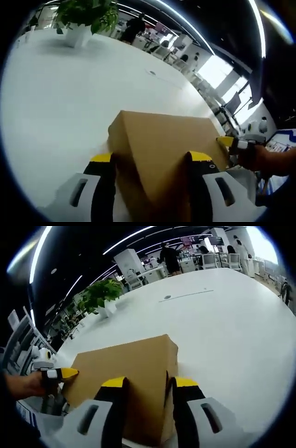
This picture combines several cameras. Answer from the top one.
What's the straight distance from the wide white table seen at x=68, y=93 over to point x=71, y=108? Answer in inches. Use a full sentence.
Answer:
Point x=71, y=108 lies at a distance from the wide white table seen at x=68, y=93 of about 1.9 in.
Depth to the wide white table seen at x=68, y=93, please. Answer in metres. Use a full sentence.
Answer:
From the lens, the wide white table seen at x=68, y=93 is about 0.167 m away.
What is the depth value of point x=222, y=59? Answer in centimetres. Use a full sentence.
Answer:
Point x=222, y=59 has a depth from the camera of 378.7 cm.
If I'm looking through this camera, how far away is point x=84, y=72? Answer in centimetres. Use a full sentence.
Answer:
Seen from the camera, point x=84, y=72 lies at a depth of 23.6 cm.
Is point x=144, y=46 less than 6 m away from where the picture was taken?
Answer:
yes
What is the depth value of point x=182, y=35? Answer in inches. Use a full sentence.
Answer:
Seen from the camera, point x=182, y=35 lies at a depth of 189.8 in.
